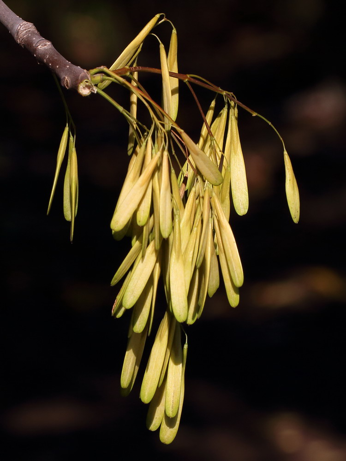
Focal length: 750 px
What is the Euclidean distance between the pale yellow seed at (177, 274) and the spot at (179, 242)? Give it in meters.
0.012 meters
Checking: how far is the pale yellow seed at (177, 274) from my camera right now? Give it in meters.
0.253 meters
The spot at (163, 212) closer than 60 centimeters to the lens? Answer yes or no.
Yes
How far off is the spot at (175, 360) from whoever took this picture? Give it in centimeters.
29.1 centimeters
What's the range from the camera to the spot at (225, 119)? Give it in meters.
0.293 meters
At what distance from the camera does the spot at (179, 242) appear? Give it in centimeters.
25.8 centimeters
